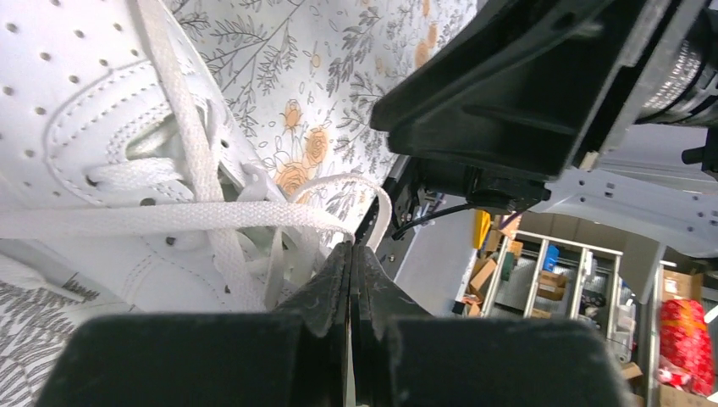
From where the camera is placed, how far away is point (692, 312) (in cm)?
321.5

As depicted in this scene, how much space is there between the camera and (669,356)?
123.30 inches

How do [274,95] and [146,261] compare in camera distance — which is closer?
[146,261]

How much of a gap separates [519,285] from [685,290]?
1.51 meters

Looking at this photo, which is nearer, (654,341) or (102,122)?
(102,122)

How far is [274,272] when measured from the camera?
12.7 cm

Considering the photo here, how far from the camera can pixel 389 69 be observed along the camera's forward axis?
0.37 meters

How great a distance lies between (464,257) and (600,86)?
73.3cm

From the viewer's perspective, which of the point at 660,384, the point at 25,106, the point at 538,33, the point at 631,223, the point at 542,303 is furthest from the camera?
the point at 542,303

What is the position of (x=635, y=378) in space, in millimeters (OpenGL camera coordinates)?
(2469, -1538, -3237)

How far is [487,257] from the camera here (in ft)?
12.55

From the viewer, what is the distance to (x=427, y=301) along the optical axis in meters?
0.65

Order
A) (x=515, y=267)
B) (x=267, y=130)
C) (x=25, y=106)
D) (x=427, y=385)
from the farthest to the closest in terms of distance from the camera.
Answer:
(x=515, y=267) → (x=267, y=130) → (x=25, y=106) → (x=427, y=385)

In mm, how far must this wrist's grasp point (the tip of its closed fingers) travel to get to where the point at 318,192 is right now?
164

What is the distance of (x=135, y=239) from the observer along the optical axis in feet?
0.36

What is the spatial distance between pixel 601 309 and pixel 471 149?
15.176ft

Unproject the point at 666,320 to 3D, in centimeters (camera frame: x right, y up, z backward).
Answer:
(275.8, -102.2, -324.5)

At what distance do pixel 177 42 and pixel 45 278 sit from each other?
114mm

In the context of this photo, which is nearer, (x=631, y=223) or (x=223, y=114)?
(x=223, y=114)

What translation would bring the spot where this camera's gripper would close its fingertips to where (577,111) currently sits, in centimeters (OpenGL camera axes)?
(9.4, 5.9, -0.3)

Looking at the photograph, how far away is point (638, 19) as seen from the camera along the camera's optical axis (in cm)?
13.0

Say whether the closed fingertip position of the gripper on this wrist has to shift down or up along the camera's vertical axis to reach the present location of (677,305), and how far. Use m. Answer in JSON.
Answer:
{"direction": "down", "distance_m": 0.875}

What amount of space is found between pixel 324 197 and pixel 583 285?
15.177ft

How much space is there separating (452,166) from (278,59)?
0.913 feet

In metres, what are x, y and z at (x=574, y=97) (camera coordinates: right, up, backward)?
(0.091, 0.046, -0.153)

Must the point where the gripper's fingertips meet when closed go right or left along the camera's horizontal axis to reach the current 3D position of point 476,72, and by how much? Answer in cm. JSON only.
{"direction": "right", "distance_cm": 4.9}

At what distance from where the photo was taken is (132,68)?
0.343 feet
